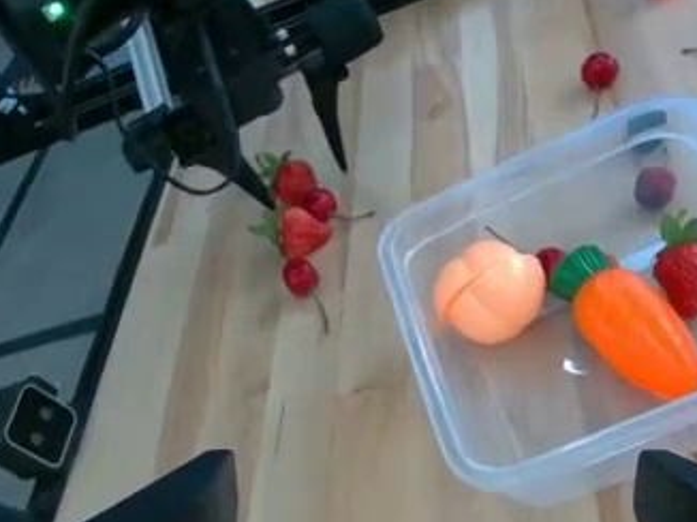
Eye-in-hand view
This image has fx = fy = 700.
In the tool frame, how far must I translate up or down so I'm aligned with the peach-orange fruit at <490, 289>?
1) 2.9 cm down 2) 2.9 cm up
1) 2.9 cm down
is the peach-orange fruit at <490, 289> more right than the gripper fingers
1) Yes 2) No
1) Yes
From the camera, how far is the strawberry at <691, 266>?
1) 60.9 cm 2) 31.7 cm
2) 31.7 cm
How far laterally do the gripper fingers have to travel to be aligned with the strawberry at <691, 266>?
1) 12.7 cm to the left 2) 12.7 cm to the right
2) 12.7 cm to the right
